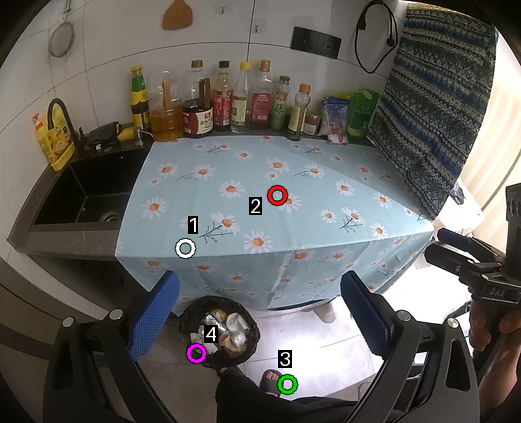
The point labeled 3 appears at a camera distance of 0.84 m.
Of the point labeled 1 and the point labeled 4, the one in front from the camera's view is the point labeled 1.
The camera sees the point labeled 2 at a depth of 0.47 m.
